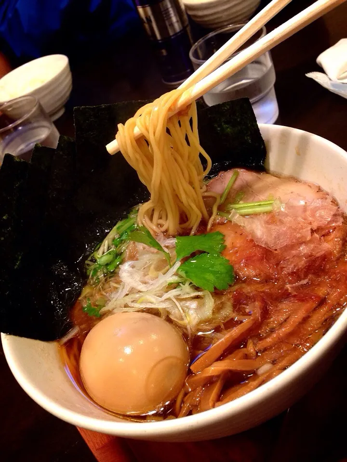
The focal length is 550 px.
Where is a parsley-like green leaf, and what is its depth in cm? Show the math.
Pixel: (208, 271)
Edge pixels: (179, 267), (233, 275)
Size in pixels = √((233 - 179)² + (275 - 267)²) = 55 px
Real size ≈ 2.9 cm
Distance from the camera = focal length × real size / size in pixels = 550 × 2.9 / 55 = 29.0 cm
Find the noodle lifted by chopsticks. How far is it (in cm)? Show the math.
Pixel: (167, 165)
Edge pixels: (156, 100), (179, 233)
Size in pixels = √((179 - 156)² + (233 - 100)²) = 135 px
Real size ≈ 7.9 cm
Distance from the camera = focal length × real size / size in pixels = 550 × 7.9 / 135 = 32.2 cm
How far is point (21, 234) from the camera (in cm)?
30.5
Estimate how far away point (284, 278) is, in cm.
28.8
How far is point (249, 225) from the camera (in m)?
0.314
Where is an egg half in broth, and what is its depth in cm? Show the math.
Pixel: (134, 362)
Edge pixels: (80, 369), (188, 356)
Size in pixels = √((188 - 80)² + (369 - 356)²) = 109 px
Real size ≈ 5.3 cm
Distance from the camera = focal length × real size / size in pixels = 550 × 5.3 / 109 = 26.7 cm
